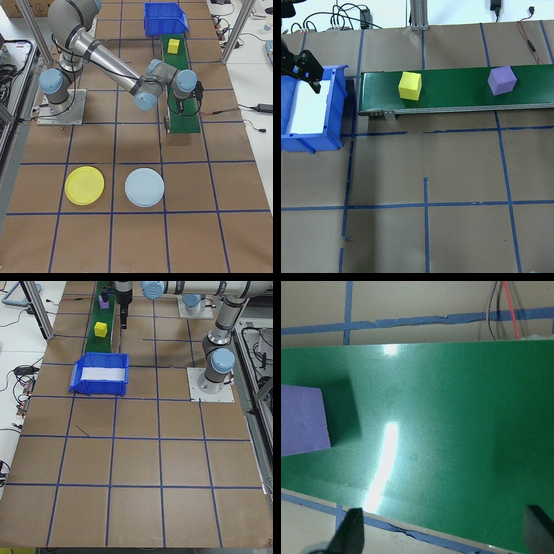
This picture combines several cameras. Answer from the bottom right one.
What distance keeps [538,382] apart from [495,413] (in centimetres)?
3.5

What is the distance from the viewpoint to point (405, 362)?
0.218m

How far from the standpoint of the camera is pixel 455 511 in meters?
0.204

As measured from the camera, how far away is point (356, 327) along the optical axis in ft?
1.059

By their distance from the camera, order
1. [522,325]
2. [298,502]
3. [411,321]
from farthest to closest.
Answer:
1. [298,502]
2. [411,321]
3. [522,325]

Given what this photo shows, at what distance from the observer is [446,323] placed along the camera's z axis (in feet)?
0.898

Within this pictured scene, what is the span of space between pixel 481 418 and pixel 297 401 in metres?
0.158

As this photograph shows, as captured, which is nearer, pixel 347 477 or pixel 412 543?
pixel 347 477

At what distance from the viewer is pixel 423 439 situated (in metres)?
0.215

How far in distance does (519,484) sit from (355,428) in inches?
5.79

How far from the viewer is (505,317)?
0.249 m

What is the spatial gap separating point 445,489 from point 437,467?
1.8 cm

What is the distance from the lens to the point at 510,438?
0.611 ft

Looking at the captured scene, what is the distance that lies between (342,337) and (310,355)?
0.081m

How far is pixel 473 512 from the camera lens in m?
0.199

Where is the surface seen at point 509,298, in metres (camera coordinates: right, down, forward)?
(0.086, -0.111, 0.243)

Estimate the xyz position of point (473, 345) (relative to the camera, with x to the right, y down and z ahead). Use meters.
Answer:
(0.041, -0.053, 0.194)

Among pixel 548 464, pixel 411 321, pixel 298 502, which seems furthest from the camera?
pixel 298 502

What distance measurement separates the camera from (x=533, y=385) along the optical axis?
178mm

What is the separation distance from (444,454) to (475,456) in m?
0.025

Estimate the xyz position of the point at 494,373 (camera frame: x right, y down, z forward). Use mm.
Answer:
(55, -32, 189)

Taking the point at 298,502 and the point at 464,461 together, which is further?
the point at 298,502

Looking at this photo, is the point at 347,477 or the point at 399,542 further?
the point at 399,542
